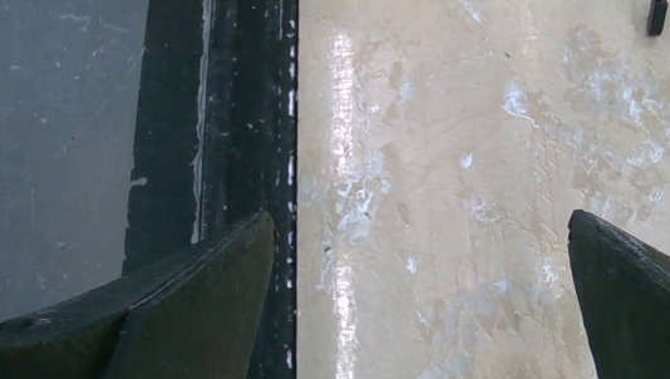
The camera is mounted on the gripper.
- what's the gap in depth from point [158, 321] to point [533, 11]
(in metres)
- 0.242 meters
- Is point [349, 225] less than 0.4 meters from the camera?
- yes
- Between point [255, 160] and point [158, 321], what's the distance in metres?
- 0.281 meters
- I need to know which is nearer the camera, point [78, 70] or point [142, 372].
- point [142, 372]
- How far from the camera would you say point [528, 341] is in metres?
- 0.294 meters
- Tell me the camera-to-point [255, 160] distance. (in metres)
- 0.364 meters
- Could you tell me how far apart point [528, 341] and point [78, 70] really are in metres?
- 0.357 meters
